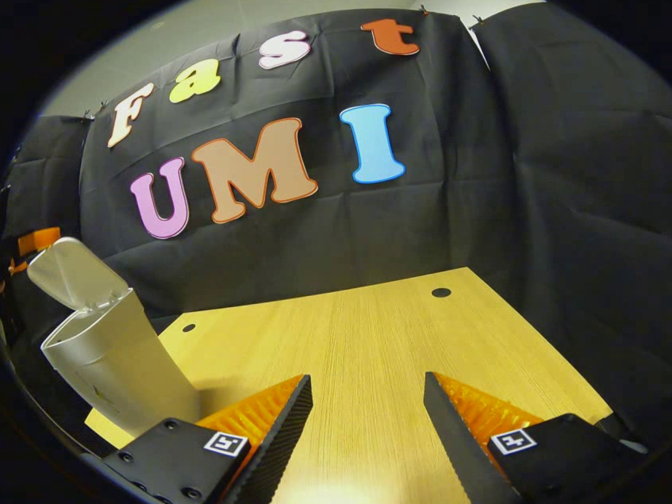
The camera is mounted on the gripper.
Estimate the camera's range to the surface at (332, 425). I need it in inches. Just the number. 12.0
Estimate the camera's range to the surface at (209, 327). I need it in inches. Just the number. 28.8
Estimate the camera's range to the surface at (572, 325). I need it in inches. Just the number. 20.9
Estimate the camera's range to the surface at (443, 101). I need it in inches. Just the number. 25.1
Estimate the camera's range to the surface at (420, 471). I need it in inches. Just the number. 7.5
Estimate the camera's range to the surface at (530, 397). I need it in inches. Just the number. 9.7
